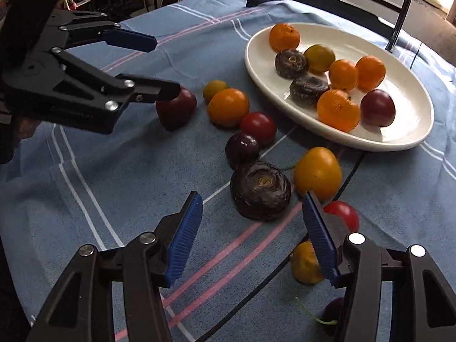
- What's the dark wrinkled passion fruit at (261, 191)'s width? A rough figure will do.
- Roughly 41 millimeters
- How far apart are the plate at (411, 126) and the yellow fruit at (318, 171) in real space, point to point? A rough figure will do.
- Roughly 157 millimeters
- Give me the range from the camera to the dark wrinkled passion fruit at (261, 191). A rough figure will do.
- Roughly 145 millimeters
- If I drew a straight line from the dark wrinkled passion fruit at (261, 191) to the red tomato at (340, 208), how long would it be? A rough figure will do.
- Roughly 56 millimeters
